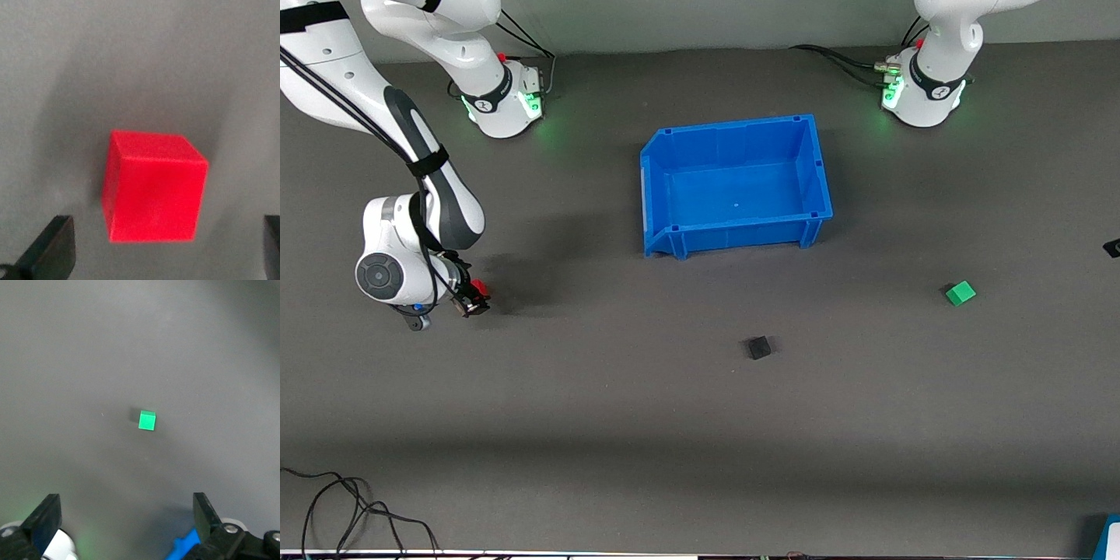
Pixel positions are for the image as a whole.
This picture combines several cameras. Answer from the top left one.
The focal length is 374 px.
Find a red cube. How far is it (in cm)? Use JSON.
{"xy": [155, 187], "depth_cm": 13.1}
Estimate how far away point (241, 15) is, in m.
0.17
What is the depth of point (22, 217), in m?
0.15
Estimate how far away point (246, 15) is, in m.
0.17
